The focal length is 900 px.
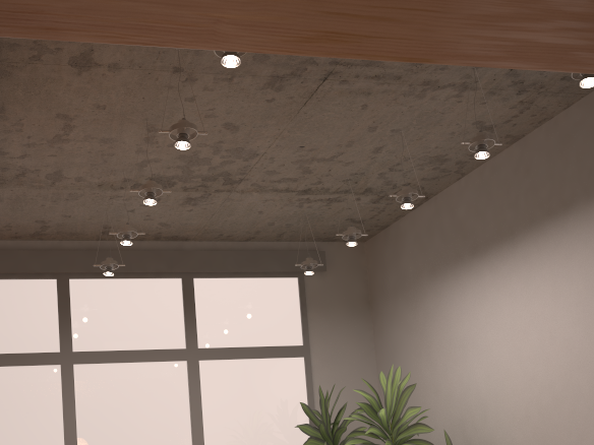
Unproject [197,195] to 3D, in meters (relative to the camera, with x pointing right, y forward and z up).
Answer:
(-0.70, 6.38, 0.19)

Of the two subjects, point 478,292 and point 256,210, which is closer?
point 478,292

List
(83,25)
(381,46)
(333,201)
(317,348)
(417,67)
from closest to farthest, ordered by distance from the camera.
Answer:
(83,25), (381,46), (417,67), (333,201), (317,348)

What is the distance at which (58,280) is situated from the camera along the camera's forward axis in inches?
277

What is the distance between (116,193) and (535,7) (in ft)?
12.3

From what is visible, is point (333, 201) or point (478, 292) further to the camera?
point (333, 201)

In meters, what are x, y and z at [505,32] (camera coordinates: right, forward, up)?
(0.67, 3.14, 0.61)

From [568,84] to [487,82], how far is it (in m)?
0.47

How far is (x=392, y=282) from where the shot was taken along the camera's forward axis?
7.52 metres

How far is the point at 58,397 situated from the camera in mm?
6760

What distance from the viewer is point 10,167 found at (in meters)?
5.51

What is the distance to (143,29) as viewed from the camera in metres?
2.87

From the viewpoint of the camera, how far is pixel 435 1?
9.52ft

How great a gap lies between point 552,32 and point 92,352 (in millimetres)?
4777

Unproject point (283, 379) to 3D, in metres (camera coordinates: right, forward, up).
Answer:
(-0.11, 7.42, -1.30)

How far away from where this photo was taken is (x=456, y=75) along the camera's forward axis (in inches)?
194

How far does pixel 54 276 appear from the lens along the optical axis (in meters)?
7.02

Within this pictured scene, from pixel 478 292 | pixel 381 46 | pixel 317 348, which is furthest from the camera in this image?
pixel 317 348

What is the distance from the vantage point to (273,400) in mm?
7340

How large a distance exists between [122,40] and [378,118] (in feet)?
8.70

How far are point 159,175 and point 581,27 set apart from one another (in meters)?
3.30

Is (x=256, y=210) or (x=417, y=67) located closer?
(x=417, y=67)

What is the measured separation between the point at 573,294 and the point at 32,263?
4.01m
